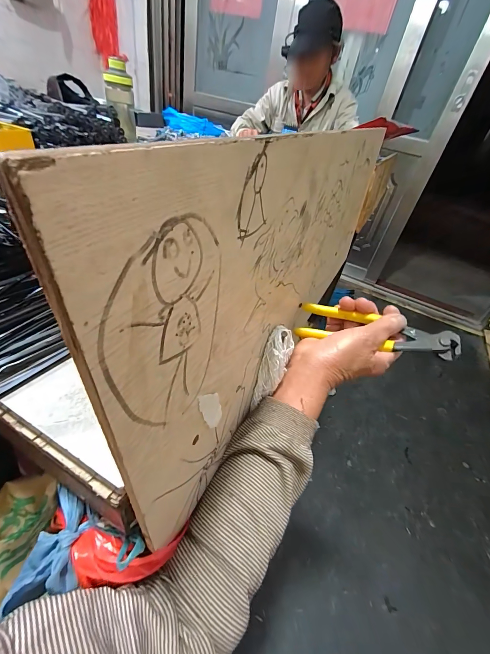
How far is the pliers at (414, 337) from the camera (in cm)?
31.5
